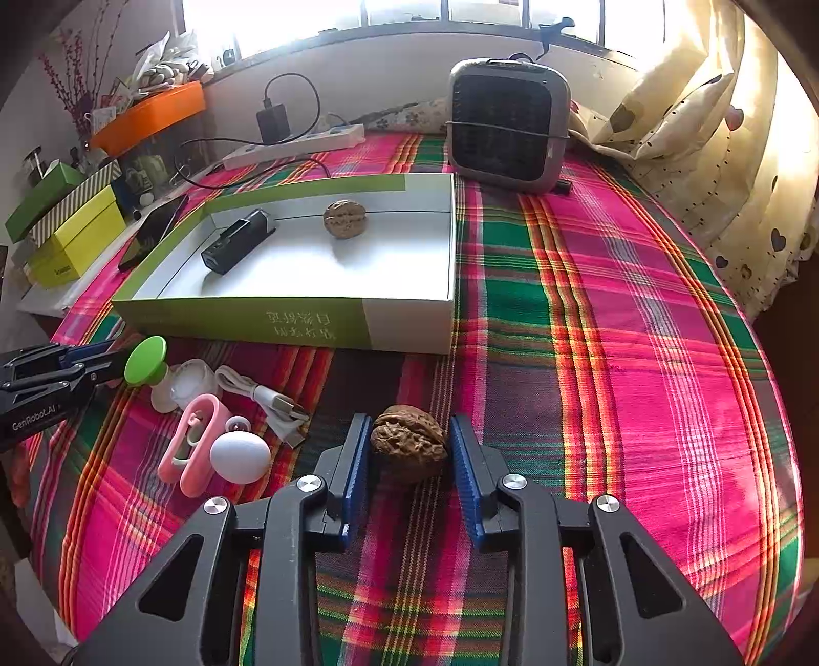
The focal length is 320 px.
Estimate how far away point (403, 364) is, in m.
0.15
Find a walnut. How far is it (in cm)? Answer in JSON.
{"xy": [408, 440], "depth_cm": 10.3}
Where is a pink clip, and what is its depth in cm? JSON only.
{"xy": [186, 461], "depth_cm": 10.7}
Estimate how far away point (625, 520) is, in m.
0.06
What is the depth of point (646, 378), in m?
0.13
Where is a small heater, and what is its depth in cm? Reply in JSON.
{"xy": [507, 128], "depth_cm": 22.1}
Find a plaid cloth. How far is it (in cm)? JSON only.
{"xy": [604, 359], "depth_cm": 14.3}
